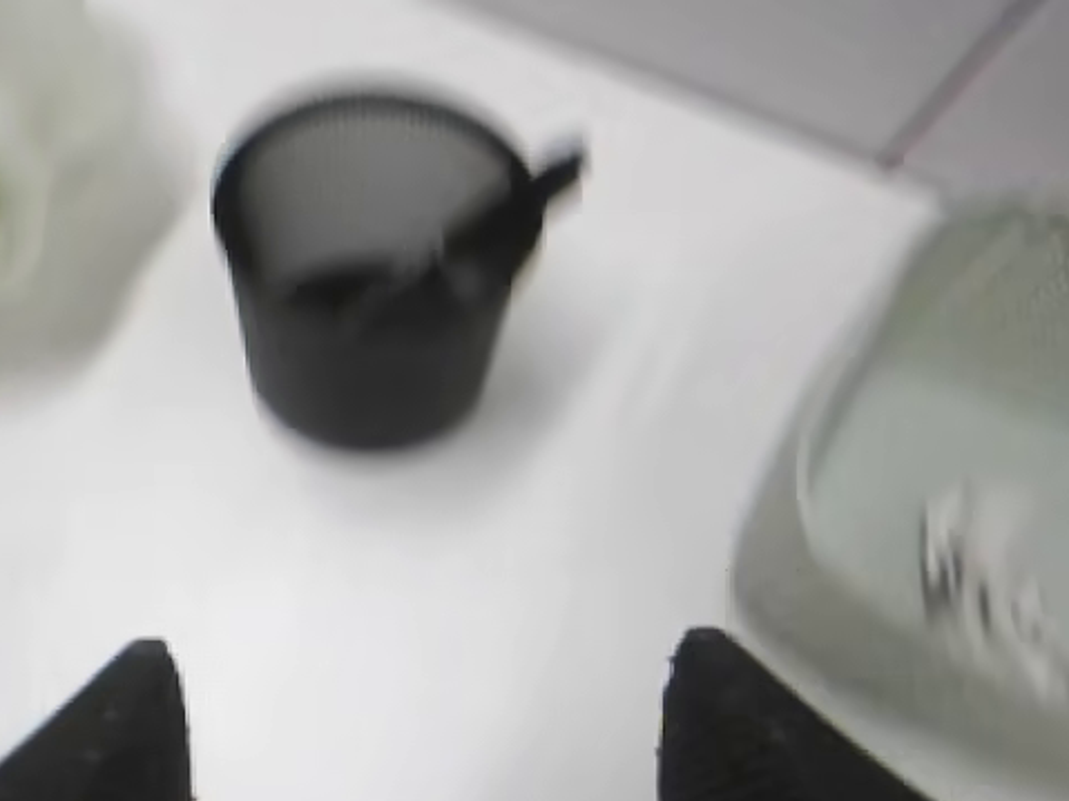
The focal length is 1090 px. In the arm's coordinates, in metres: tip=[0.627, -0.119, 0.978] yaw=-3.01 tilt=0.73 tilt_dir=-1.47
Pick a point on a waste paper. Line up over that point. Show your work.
Waste paper: at (989, 592)
Going straight down, the gripper lands at: (407, 789)
Offset right in the image ≈ 0.176 m
Offset up in the image ≈ 0.056 m
Image right, in the arm's axes = (cos(yaw), sin(yaw)) = (cos(-3.01), sin(-3.01)) = (-0.991, -0.131)
Image up, in the arm's axes = (-sin(yaw), cos(yaw)) = (0.131, -0.991)
Move = offset right · image right + offset up · image up = 0.176 · (-0.991, -0.131) + 0.056 · (0.131, -0.991) = (-0.167, -0.079) m
New position = tip + move = (0.627, -0.119) + (-0.167, -0.079) = (0.460, -0.198) m
Distance to move = √((-0.167)² + (-0.079)²) = 0.185 m
Lined up before the move (within 0.02 m)? 0.185 ≥ 0.02, so no
